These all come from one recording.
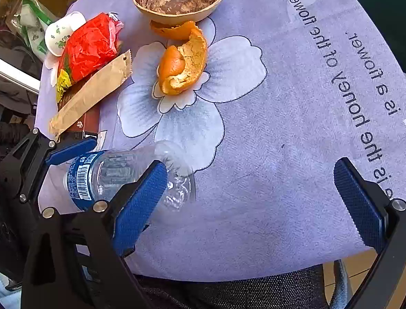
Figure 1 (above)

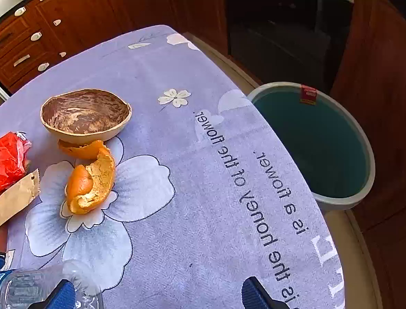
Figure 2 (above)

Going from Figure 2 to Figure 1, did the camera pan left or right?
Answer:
left
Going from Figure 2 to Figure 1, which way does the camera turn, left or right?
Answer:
left
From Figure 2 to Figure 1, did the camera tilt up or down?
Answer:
down
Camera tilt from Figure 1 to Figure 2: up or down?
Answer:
up
